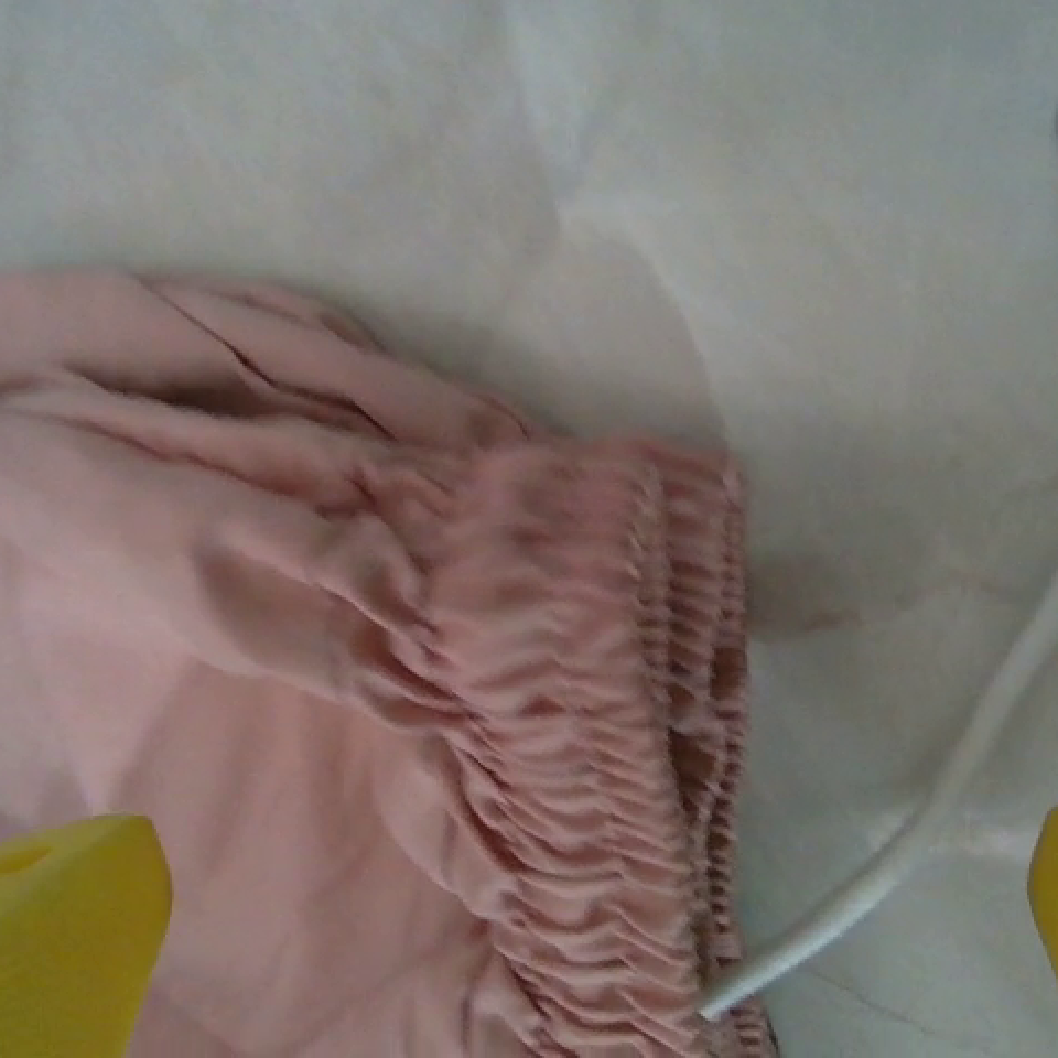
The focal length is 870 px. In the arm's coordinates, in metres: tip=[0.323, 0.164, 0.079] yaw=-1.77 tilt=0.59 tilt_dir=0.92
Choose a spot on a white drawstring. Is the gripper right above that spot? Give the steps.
White drawstring: at (1039, 627)
Where the gripper would land: (797, 663)
Offset right in the picture ≈ 0.036 m
Offset up in the picture ≈ 0.012 m
Picture right, in the arm's axes = (cos(yaw), sin(yaw)) = (cos(-1.77), sin(-1.77)) = (-0.198, -0.980)
Picture up, in the arm's axes = (-sin(yaw), cos(yaw)) = (0.980, -0.198)
Move = offset right × picture right + offset up × picture up = 0.036 × (-0.198, -0.980) + 0.012 × (0.980, -0.198) = (0.005, -0.038) m
Goal = tip + move = (0.323, 0.164) + (0.005, -0.038) = (0.328, 0.126) m
Distance to move = √(0.005² + (-0.038)²) = 0.038 m
Lined up (within 0.02 m)? 0.038 ≥ 0.02, so no
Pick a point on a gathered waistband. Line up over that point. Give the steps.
Gathered waistband: at (594, 730)
Where the gripper would land: (797, 663)
Offset right in the picture ≈ -0.015 m
Offset up in the picture ≈ 0.002 m
Picture right, in the arm's axes = (cos(yaw), sin(yaw)) = (cos(-1.77), sin(-1.77)) = (-0.198, -0.980)
Picture up, in the arm's axes = (-sin(yaw), cos(yaw)) = (0.980, -0.198)
Move = offset right × picture right + offset up × picture up = -0.015 × (-0.198, -0.980) + 0.002 × (0.980, -0.198) = (0.005, 0.014) m
Goal = tip + move = (0.323, 0.164) + (0.005, 0.014) = (0.328, 0.178) m
Distance to move = √(0.005² + 0.014²) = 0.015 m
Lined up to begin with (within 0.02 m)? 0.015 < 0.02, so yes
